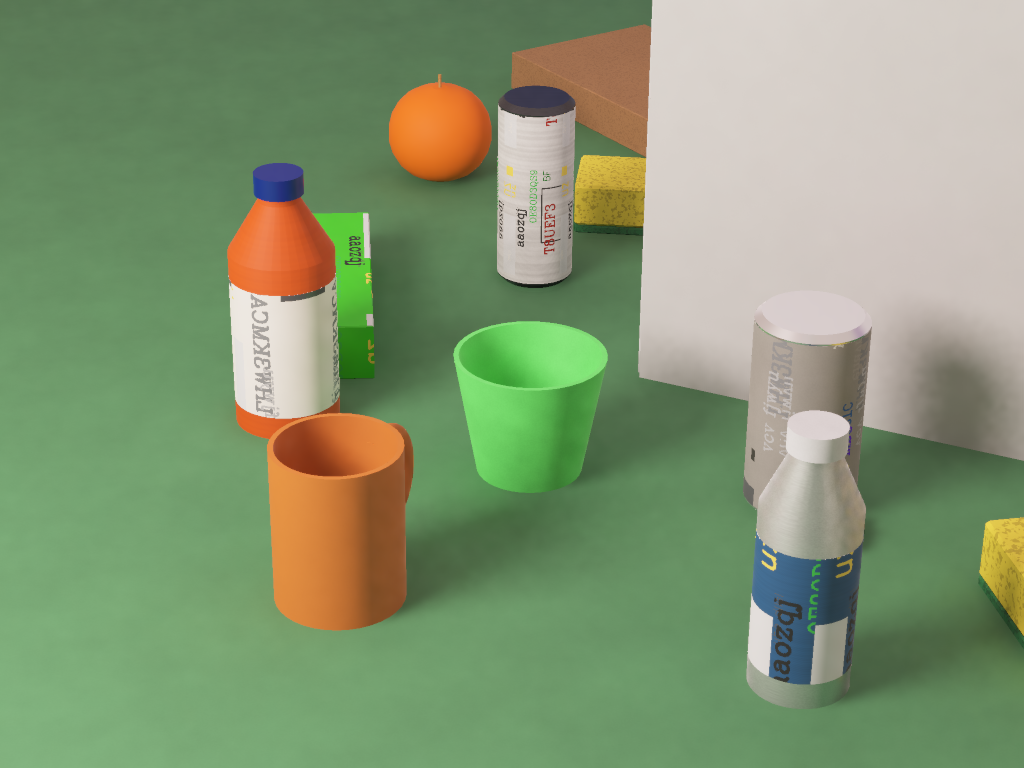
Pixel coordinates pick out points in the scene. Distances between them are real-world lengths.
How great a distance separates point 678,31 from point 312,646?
43.6 cm

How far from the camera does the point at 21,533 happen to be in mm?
1272

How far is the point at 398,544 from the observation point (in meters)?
1.188

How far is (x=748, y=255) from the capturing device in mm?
1380

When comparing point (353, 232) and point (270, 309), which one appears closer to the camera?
point (270, 309)

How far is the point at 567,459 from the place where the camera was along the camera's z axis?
1.312m

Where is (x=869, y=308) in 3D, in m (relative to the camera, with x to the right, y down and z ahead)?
(0.218, -0.046, 1.360)

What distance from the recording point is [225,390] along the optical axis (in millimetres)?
1430

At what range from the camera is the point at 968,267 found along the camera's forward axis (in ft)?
4.332

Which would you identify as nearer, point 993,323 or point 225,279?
point 993,323

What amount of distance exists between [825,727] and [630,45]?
949mm

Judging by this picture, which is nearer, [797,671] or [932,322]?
[797,671]

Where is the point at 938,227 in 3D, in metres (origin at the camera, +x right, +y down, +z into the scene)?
(0.252, -0.092, 1.318)

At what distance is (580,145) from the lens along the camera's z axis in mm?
1818

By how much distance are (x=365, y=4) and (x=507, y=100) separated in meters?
0.655

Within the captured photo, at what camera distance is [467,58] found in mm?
2005

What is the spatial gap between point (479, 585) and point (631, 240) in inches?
19.08
